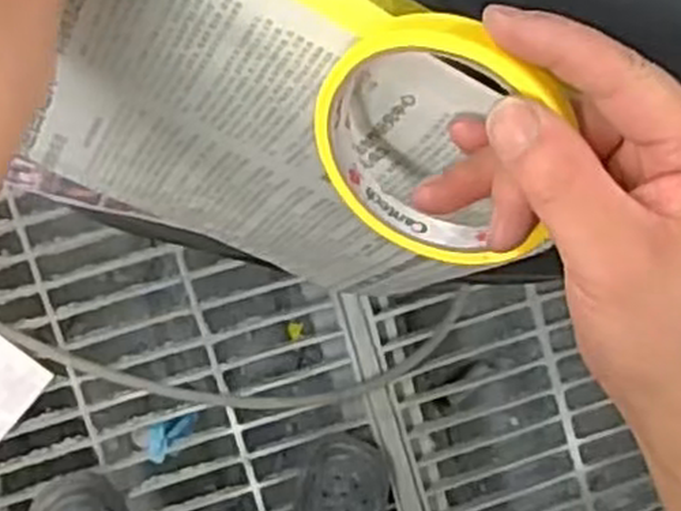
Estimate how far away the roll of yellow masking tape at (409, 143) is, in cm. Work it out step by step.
Edge pixels: (313, 112), (571, 112)
True size: about 8.9 cm
Size in the image = 571 - 313 = 258 px
Focal length: about 930 px
Depth = focal length * true size / size in the image = 930 * 8.9 / 258 = 32.1 cm
